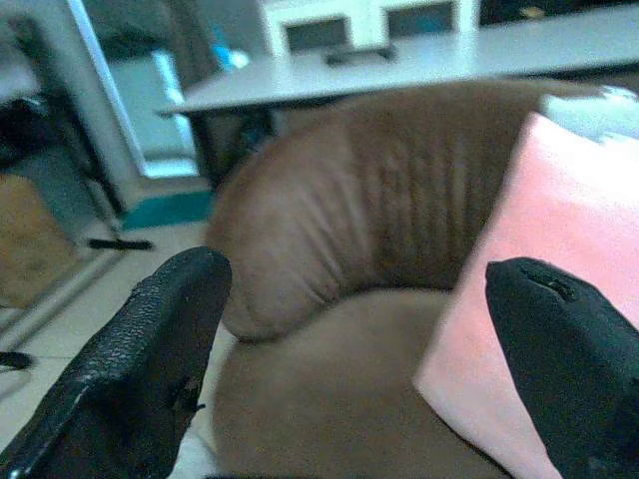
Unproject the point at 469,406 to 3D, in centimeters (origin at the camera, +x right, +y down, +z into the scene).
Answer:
(16.2, 18.7, 45.2)

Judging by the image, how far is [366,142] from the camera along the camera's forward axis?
0.739m

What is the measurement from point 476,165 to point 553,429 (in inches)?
26.40

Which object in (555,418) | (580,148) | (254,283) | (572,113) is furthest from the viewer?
(254,283)

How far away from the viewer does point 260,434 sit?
23.06 inches

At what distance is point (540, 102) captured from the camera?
0.670m

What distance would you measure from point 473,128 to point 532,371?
68.6 cm

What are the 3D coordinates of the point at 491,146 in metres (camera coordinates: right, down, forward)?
(0.281, -0.154, 0.684)

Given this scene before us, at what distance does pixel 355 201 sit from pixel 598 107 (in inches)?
15.01

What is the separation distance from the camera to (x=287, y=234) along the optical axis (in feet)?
2.322

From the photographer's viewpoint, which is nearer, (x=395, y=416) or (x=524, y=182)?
(x=524, y=182)

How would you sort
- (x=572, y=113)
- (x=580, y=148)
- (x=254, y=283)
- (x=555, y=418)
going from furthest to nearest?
(x=254, y=283), (x=572, y=113), (x=580, y=148), (x=555, y=418)

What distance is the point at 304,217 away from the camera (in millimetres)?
722

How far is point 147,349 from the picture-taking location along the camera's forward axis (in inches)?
2.45

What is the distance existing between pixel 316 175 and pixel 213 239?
0.212 metres

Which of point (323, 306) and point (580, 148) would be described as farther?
point (323, 306)

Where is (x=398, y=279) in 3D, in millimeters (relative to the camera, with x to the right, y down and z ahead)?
(145, 81, 793)

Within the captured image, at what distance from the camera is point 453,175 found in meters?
0.701

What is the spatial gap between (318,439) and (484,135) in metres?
0.547

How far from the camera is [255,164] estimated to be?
743 mm

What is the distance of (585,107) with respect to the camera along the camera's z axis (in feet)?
1.798

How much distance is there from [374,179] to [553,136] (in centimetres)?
33.5

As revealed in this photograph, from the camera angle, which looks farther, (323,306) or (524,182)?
(323,306)
